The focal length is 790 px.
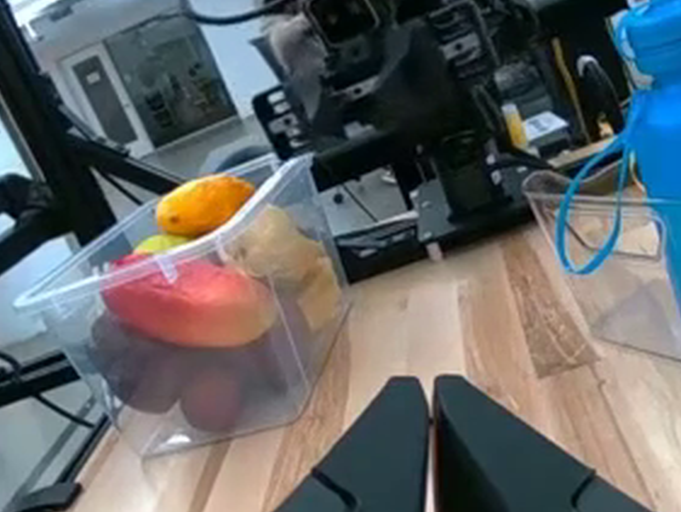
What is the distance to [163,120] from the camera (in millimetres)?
5403

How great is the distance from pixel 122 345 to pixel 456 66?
1.038 ft

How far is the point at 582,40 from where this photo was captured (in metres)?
1.209

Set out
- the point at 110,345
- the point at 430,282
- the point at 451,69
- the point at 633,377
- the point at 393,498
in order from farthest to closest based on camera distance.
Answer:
the point at 430,282, the point at 451,69, the point at 110,345, the point at 633,377, the point at 393,498

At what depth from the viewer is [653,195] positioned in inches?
16.14

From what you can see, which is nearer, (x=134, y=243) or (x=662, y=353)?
(x=662, y=353)

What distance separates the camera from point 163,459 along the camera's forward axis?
0.582 m

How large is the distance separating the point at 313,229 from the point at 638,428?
1.078ft

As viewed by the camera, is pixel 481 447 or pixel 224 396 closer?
pixel 481 447

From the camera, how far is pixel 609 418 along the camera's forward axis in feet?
1.345

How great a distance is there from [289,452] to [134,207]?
14.26 inches

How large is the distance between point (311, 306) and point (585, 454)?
270 mm

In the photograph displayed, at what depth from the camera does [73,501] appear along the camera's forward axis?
0.579m

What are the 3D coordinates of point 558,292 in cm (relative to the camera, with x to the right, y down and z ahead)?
(16.1, 2.7, 57.6)

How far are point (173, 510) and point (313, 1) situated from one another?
14.92 inches

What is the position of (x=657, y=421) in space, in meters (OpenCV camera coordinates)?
(0.161, 0.084, 0.391)

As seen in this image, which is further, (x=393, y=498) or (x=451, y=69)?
(x=451, y=69)

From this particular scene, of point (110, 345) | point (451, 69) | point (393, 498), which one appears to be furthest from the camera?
point (451, 69)

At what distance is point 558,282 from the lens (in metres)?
0.589

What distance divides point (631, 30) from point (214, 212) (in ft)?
1.046

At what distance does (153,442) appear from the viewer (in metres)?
0.572

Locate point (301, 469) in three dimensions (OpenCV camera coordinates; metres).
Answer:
(-0.024, 0.134, 0.489)

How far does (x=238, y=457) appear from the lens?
54.0 centimetres
